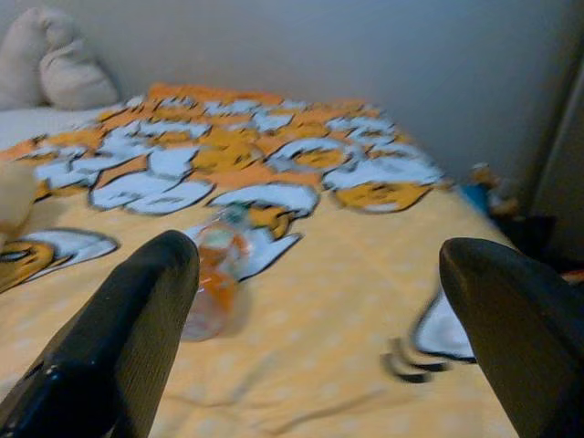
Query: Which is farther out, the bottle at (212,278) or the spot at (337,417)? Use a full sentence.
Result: Of the bottle at (212,278) and the spot at (337,417), the more distant from the viewpoint is the bottle at (212,278).
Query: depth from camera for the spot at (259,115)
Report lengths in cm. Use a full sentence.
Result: The range from the camera to the spot at (259,115) is 97.5 centimeters.
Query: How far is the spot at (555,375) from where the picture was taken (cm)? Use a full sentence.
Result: The z-distance from the camera to the spot at (555,375) is 6.3 centimeters.
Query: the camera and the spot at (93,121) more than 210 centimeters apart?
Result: No
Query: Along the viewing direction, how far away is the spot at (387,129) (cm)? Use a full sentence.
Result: The spot at (387,129) has a depth from the camera of 86.7 centimeters.
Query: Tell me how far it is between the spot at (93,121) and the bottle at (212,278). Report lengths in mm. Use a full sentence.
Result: The direct distance between the spot at (93,121) and the bottle at (212,278) works out to 889 millimeters.
